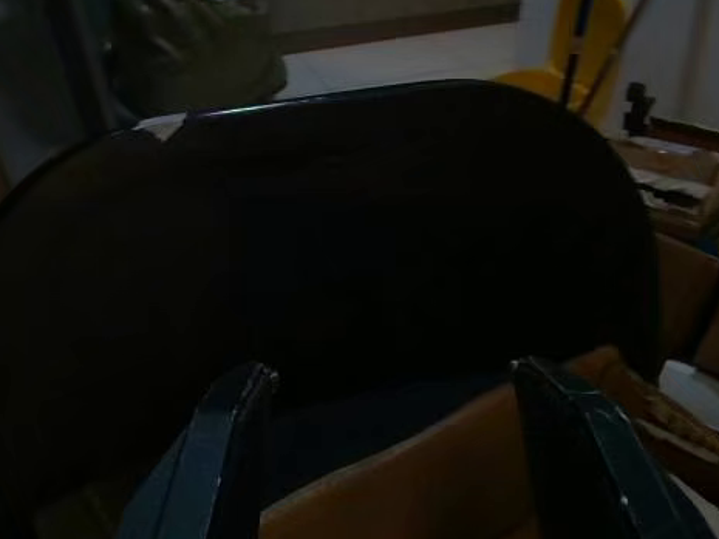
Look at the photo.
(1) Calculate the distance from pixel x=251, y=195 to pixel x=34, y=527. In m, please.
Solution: 0.211 meters
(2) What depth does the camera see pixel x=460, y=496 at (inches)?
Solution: 15.2 inches
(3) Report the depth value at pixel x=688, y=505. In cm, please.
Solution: 7.4 centimeters
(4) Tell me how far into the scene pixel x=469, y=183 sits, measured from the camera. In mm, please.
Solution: 354 millimeters
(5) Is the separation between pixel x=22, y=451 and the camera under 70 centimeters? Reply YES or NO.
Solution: YES
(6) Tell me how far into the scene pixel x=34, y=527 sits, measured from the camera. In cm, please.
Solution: 32.9 centimeters
